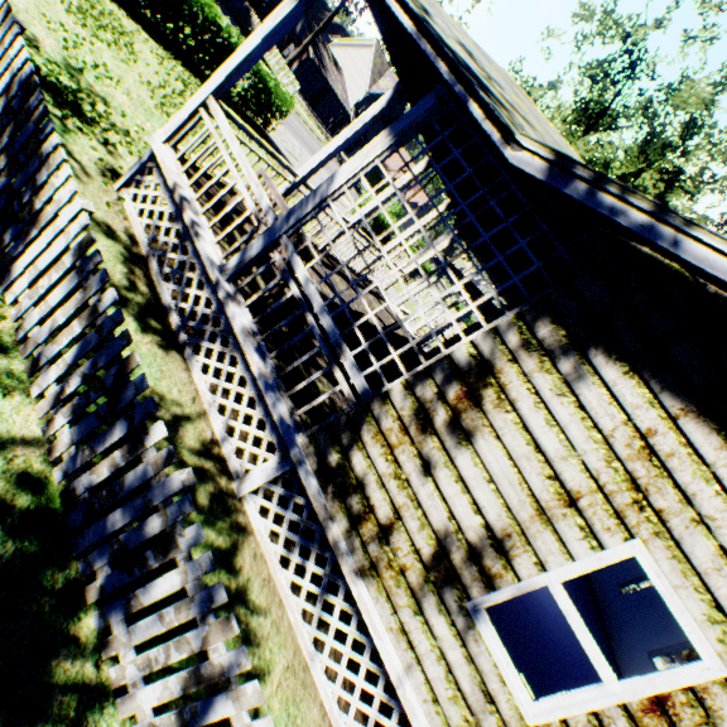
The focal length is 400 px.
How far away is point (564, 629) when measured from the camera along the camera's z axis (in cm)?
1077

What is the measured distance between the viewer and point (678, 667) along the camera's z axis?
131 inches

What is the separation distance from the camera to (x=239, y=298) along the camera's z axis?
16.8ft

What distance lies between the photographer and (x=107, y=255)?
5142mm

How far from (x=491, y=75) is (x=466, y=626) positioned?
22.4 ft

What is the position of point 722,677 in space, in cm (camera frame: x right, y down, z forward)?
(267, 233, 320)

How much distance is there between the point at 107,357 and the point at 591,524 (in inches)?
164

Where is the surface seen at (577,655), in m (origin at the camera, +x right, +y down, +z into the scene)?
(5.24, 7.17, 10.41)

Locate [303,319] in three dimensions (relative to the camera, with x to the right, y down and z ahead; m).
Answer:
(-1.05, -0.76, 6.94)

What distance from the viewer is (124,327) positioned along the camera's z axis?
4.75 metres

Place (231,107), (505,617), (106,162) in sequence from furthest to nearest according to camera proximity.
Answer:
(231,107)
(505,617)
(106,162)

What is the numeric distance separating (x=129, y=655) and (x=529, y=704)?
10.9 ft

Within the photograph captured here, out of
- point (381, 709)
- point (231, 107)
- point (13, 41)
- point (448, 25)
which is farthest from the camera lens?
point (231, 107)

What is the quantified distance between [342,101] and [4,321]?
56.1 meters

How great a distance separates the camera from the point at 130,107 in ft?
25.9

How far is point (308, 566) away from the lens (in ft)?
15.1

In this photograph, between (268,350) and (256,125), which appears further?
(256,125)

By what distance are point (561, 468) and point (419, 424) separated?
51.0 inches

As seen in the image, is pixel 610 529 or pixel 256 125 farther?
pixel 256 125

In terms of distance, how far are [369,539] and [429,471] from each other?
3.23 ft

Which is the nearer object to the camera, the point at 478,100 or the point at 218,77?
the point at 478,100

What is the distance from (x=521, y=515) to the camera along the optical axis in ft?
12.3

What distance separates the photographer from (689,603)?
10.8ft
